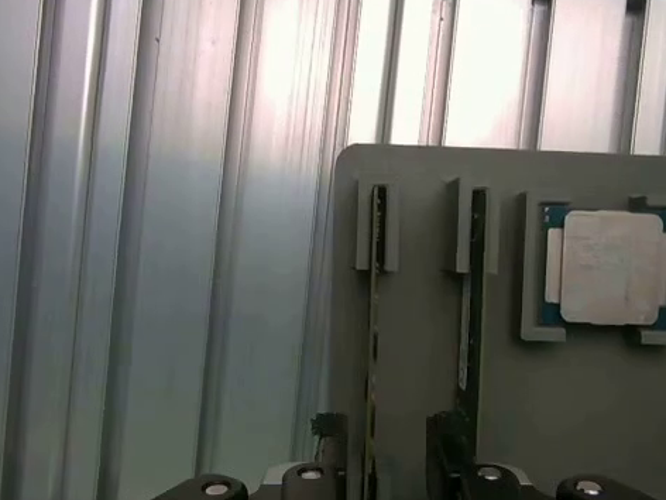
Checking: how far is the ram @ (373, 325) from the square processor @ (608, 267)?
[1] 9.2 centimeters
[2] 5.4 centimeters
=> [1] 9.2 centimeters
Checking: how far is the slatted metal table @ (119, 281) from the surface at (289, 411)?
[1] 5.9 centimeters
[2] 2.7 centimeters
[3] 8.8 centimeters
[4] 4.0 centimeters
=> [3] 8.8 centimeters
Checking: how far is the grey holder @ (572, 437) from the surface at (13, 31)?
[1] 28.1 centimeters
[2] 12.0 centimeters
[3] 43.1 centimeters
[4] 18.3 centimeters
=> [1] 28.1 centimeters
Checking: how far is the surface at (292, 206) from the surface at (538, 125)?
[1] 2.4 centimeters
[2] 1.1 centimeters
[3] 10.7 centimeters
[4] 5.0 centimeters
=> [3] 10.7 centimeters
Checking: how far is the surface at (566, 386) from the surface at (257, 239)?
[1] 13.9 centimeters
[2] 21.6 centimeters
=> [1] 13.9 centimeters
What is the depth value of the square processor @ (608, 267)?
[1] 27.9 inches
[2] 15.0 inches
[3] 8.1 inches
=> [3] 8.1 inches
